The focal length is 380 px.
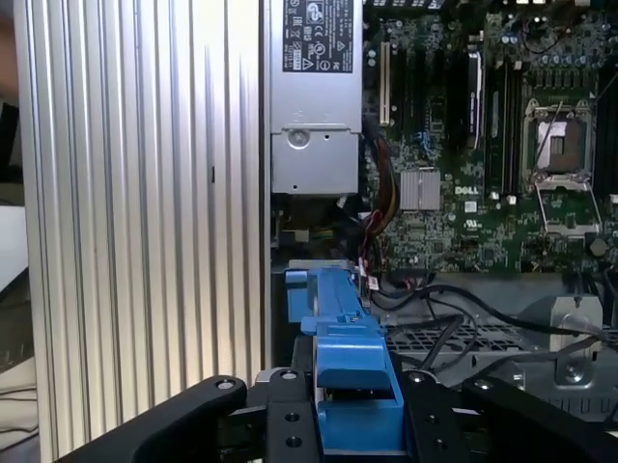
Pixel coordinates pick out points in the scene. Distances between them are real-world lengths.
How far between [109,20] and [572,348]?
0.604 meters

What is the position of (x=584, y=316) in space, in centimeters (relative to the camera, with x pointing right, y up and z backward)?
(25.8, -7.5, -35.3)

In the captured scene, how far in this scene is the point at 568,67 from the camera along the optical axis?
42.0cm

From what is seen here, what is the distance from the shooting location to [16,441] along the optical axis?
0.595 metres

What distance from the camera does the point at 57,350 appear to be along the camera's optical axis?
0.472 metres

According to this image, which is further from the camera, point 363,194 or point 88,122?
point 88,122

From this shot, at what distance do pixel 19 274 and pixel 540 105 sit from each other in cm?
70.2

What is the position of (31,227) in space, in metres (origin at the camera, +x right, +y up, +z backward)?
(-0.339, 0.012, -0.463)

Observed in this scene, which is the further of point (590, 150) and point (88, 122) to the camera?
point (88, 122)

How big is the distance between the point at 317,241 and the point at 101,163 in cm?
28.8

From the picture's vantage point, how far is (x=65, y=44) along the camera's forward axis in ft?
1.477

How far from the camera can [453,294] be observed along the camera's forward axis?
446mm

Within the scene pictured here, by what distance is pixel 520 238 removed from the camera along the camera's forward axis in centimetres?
43.5

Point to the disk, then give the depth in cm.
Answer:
(350, 377), 9.7 cm

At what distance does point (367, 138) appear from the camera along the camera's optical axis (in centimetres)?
36.7

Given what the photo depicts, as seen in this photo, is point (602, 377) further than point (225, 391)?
Yes

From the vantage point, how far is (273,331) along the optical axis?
299 mm

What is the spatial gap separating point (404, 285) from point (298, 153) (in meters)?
0.228
